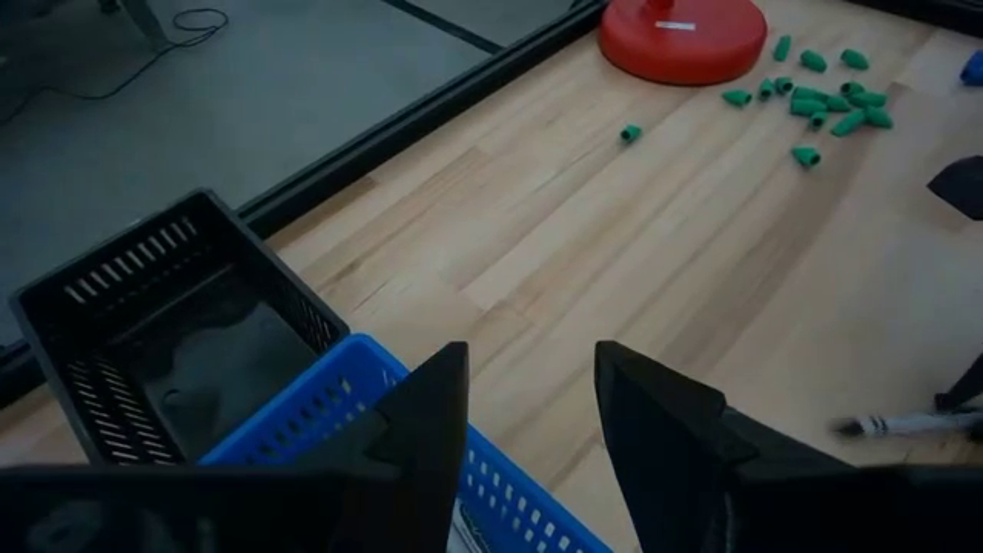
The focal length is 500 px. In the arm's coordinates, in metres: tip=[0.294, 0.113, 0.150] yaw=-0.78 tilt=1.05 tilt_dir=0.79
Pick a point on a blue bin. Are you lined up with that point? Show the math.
Blue bin: pixel (321, 415)
Where the gripper would land if lowered straight down: (525, 510)
Gap right in the image ≈ -0.092 m
Gap up in the image ≈ 0.045 m
Image right, in the arm's axes = (cos(yaw), sin(yaw)) = (cos(-0.78), sin(-0.78)) = (0.711, -0.703)
Image up, in the arm's axes = (-sin(yaw), cos(yaw)) = (0.703, 0.711)
Move = gap right × image right + gap up × image up = -0.092 × (0.711, -0.703) + 0.045 × (0.703, 0.711) = (-0.034, 0.097) m
Goal = tip + move = (0.294, 0.113) + (-0.034, 0.097) = (0.260, 0.210) m
Length of the move = √((-0.034)² + 0.097²) = 0.103 m
Lined up (within 0.02 m)? 0.103 ≥ 0.02, so no
